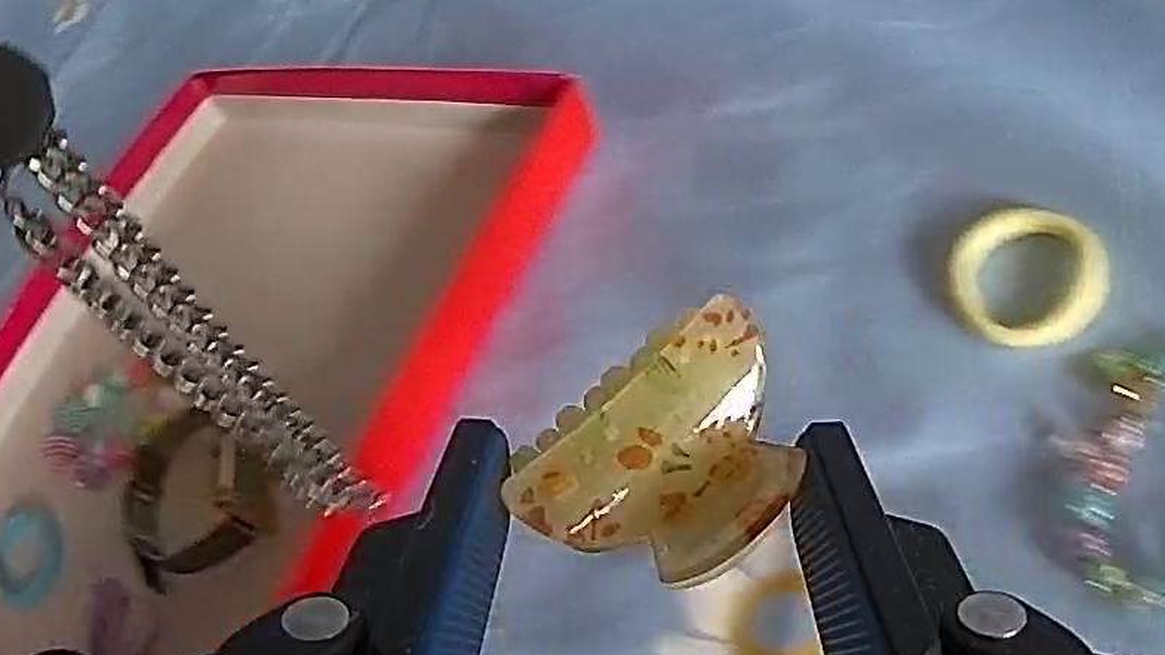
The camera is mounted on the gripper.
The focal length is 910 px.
Q: Suppose the robot wants the red-rimmed shallow cardboard box seen at [356, 218] dead centre in its view. Should it rotate the camera left or right?
a. right b. left
A: b.
Q: Suppose the arm on whichever side of the frame is closer handles the red-rimmed shallow cardboard box seen at [356, 218]. Is that the left-side arm?
a. no b. yes
A: b.
